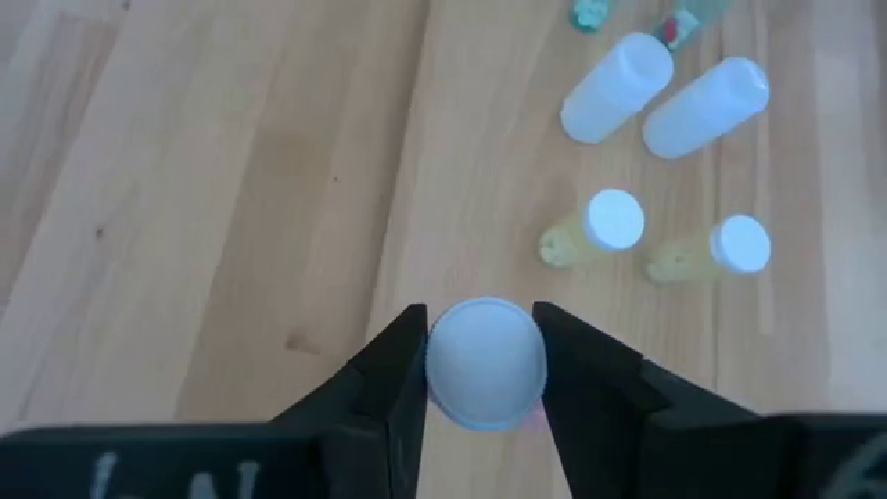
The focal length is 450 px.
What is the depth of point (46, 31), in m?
0.267
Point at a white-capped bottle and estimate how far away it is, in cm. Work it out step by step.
Location: (725, 96)
Edge pixels: (689, 83), (721, 133)
Apparent span = √((721 - 689)² + (133 - 83)²) = 59 px
Real span ≈ 3.2 cm
Distance = focal length × real span / apparent span = 450 × 3.2 / 59 = 24.4 cm
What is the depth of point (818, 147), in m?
0.369
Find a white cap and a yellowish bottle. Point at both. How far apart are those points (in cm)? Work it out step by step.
White cap: pixel (485, 355), depth ≈ 9.4 cm
Yellowish bottle: pixel (602, 229), depth ≈ 19.0 cm
Difference across the image ≈ 6.5 cm
Depth difference = 19.0 - 9.4 = 9.6 cm
Straight-line distance = √(difference across the image² + depth difference²) = √(6.5² + 9.6²) = 11.6 cm
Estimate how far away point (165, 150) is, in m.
0.264
